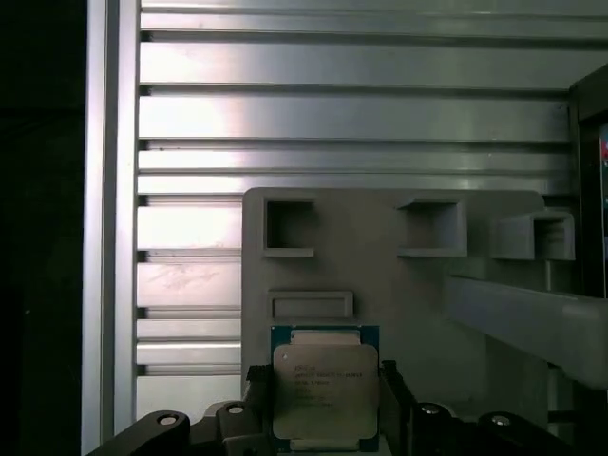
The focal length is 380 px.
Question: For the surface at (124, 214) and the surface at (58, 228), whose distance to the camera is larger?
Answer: The surface at (58, 228)

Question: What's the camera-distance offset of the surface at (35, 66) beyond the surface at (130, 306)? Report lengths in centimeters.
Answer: Around 82.9 cm

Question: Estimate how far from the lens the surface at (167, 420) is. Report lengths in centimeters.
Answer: Around 10.5 cm

